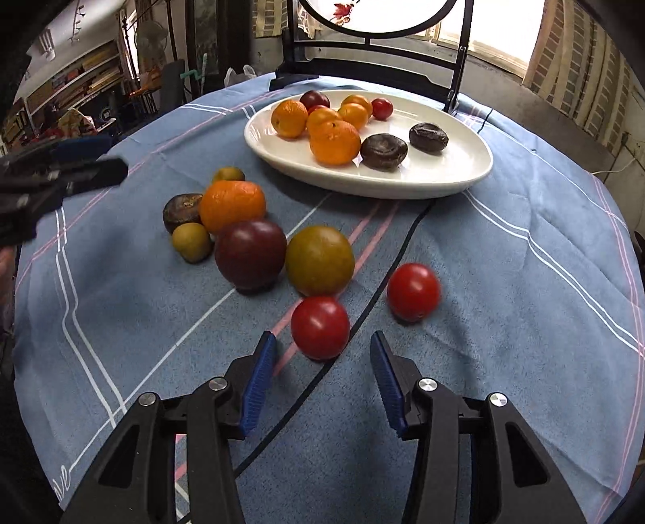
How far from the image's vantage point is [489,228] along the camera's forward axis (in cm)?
17.4

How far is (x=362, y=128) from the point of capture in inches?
9.54

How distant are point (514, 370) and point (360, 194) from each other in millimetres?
155

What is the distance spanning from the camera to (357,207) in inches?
7.14

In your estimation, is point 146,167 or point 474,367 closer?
point 474,367

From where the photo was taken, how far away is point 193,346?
0.121 meters

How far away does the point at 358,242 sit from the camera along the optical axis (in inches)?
6.44

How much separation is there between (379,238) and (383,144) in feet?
0.305

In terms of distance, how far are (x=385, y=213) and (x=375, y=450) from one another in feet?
0.503

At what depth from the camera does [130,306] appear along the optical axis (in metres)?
0.132

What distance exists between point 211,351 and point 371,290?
97 mm

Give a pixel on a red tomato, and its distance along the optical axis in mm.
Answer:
(320, 327), 109 mm

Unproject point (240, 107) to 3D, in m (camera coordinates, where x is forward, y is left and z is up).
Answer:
(0.328, 0.140, 0.278)

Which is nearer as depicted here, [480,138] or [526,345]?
[526,345]

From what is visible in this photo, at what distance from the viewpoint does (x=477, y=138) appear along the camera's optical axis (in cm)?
20.9

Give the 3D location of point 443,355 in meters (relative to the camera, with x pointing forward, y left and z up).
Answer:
(0.119, -0.065, -0.044)

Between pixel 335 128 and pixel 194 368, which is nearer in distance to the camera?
pixel 194 368

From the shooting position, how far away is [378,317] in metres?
0.134
